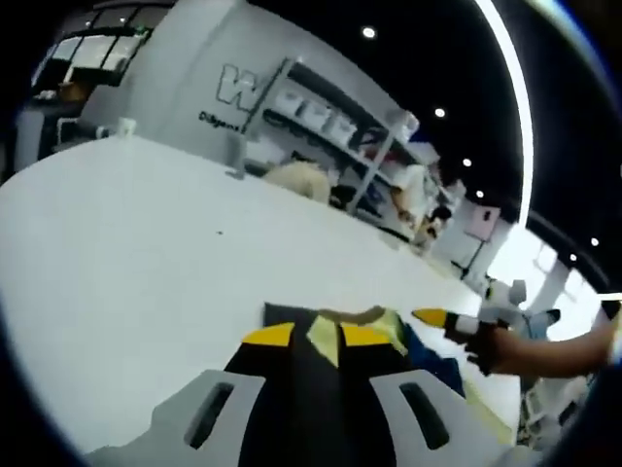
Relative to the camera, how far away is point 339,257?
1.263ft

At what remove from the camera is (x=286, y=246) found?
34.5cm

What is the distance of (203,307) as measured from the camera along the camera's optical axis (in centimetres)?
17.1

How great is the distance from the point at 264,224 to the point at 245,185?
0.805 feet

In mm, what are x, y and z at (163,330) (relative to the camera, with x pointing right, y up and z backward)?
(-130, -82, -127)

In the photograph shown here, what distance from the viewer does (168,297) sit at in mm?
158

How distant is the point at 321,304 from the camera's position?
0.804 ft

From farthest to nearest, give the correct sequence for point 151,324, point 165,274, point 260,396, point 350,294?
point 350,294 → point 165,274 → point 151,324 → point 260,396

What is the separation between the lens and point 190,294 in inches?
6.96

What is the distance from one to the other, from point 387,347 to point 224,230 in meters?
0.300

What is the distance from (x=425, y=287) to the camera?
0.406m

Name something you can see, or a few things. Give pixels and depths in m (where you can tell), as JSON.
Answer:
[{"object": "long curved light strip", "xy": [523, 117]}, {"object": "ceiling", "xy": [428, 58]}, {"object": "big white table", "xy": [146, 253], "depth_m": 0.188}]

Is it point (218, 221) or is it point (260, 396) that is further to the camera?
point (218, 221)

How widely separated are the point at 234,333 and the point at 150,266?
12.7 centimetres

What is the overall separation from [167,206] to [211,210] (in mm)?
88

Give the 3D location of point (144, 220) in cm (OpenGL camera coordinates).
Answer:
(-26.3, 2.2, -23.5)

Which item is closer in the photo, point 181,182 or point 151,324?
point 151,324

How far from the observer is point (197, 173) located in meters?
0.516
